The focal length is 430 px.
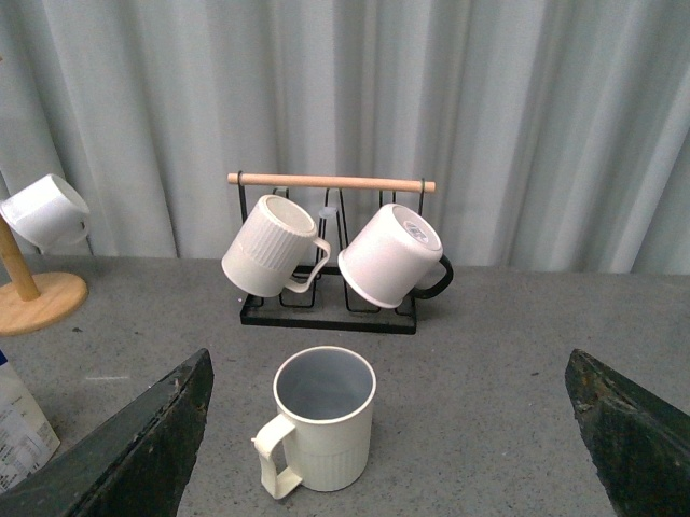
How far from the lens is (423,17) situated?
0.525 m

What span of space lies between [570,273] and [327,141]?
0.436m

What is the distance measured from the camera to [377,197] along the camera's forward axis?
0.576m

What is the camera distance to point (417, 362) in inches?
19.61

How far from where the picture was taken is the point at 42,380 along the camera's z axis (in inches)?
18.32

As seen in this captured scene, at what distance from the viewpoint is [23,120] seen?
0.576 m

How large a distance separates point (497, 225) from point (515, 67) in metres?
0.226

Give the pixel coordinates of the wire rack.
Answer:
[329, 313]

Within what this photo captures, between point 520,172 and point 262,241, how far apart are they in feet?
1.319

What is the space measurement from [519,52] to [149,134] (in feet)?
1.671

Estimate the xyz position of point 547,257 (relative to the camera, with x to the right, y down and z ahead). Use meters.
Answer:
(0.328, -0.009, 0.698)

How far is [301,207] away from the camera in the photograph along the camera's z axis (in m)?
0.566

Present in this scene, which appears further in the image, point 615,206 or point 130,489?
point 615,206

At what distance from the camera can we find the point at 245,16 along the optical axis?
521 millimetres

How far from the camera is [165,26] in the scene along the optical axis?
1.766 feet

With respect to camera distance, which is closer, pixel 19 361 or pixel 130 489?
pixel 130 489

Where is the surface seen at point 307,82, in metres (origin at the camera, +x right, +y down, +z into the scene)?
(-0.051, -0.241, 0.569)

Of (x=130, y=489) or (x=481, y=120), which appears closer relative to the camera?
(x=130, y=489)
